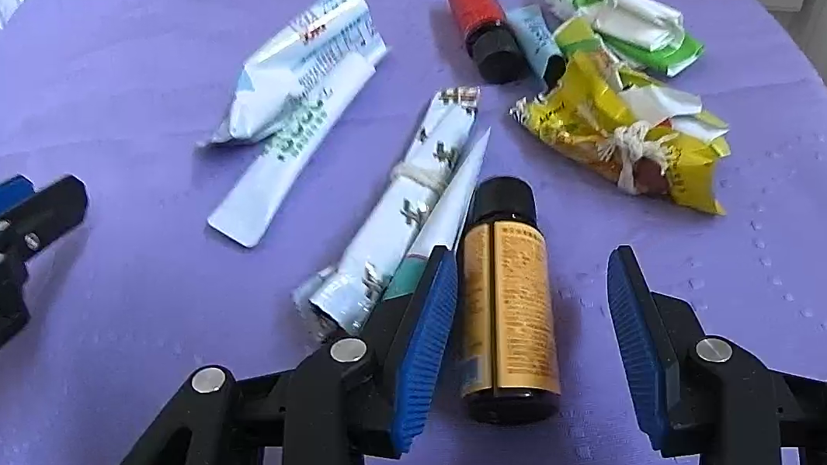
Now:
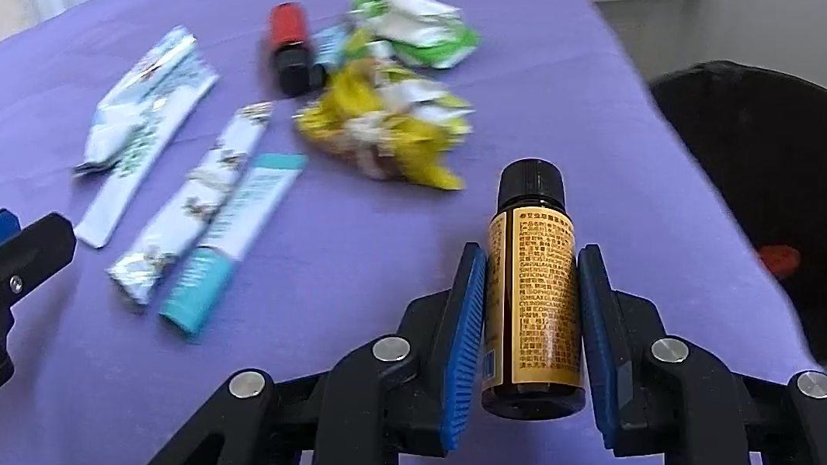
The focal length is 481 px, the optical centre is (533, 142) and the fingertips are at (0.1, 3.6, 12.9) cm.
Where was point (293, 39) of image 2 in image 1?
[494, 19]
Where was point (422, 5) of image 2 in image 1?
[645, 3]
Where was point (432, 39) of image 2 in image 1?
[662, 43]
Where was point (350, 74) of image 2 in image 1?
[586, 70]
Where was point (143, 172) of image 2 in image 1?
[307, 155]
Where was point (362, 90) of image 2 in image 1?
[603, 91]
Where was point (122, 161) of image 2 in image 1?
[277, 138]
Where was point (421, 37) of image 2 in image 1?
[652, 39]
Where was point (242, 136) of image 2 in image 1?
[448, 126]
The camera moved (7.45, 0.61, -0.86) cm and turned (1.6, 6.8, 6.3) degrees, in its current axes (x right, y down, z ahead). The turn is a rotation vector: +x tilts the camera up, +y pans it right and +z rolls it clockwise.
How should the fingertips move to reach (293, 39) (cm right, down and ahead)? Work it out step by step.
In image 1: (494, 19)
Lens distortion: too large to triangulate
Estimated depth ≈ 21.7 cm
Right of the camera ≈ -12.1 cm
Down from the camera ≈ -5.2 cm
From the fingertips = (right, down, depth) - fingertips = (-12.1, -5.2, 21.7) - (0.1, 3.6, 12.9) = (-12.2, -8.8, 8.8) cm
Would the fingertips close on that exact spot? no
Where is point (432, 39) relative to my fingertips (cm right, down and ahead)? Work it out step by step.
In image 1: (662, 43)
Lens distortion: small
Without the rotation = (662, 43) rotated by (-1.6, -6.8, -6.3) degrees = (592, 49)
Disparity in x = 592 - 432 = 160 px
Pixels from centre = 592 - 533 = 59 px
Depth = (focal length × move right - pixels from centre × move ahead) / disparity = (481 × 7.45 - 59 × (-0.86)) / 160 = (3583.45 - (-50.74)) / 160 = 3634.19 / 160 = 22.7 cm
Right of the camera ≈ -4.9 cm
Down from the camera ≈ -5.0 cm
From the fingertips = (right, down, depth) - fingertips = (-4.9, -5.0, 22.7) - (0.1, 3.6, 12.9) = (-5.0, -8.6, 9.8) cm
Would the fingertips close on that exact spot? no
